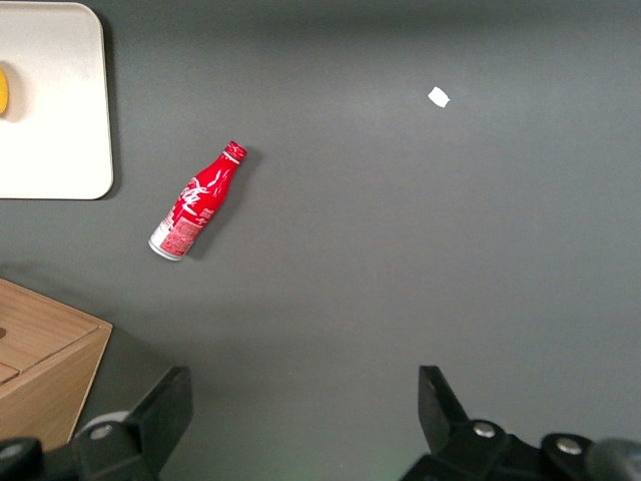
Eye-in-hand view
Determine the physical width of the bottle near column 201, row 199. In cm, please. 5.1 cm
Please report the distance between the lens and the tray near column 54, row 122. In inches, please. 21.9 in
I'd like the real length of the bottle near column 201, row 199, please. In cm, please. 18.8 cm
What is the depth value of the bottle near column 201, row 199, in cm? 51.9 cm
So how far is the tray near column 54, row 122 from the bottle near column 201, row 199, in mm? 259 mm
